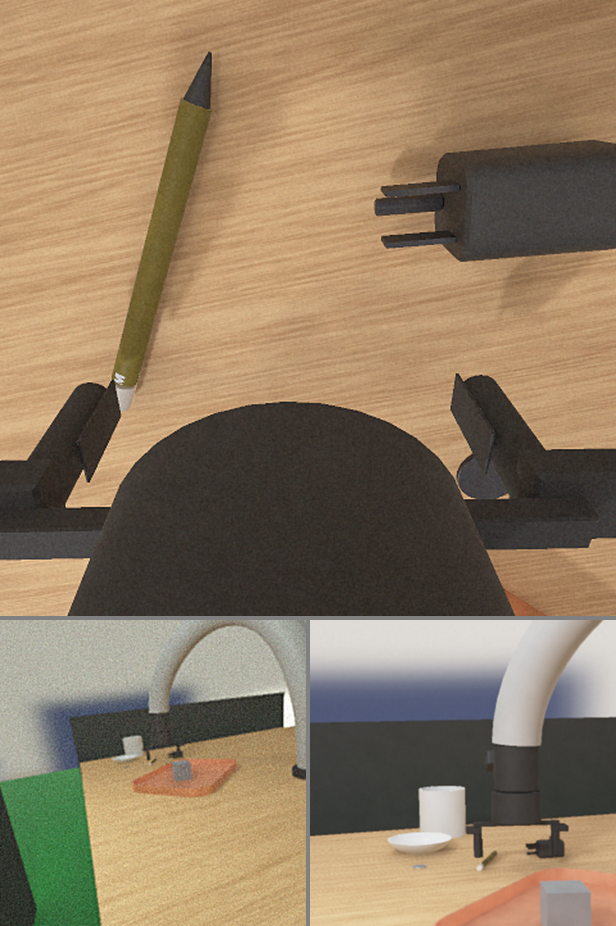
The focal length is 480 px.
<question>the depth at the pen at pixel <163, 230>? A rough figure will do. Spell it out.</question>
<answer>One hundred twenty-nine millimetres.</answer>
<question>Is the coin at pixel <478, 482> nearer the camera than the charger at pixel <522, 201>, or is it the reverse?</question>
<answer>The charger.</answer>
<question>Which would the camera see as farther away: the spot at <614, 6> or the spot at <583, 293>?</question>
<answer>The spot at <583, 293>.</answer>
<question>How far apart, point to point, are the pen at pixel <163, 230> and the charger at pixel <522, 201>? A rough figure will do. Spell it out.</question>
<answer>Ninety millimetres.</answer>
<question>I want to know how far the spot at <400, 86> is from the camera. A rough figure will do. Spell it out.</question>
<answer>One hundred twenty-five millimetres.</answer>
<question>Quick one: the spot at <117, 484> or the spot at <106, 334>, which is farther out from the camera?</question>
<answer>The spot at <117, 484>.</answer>
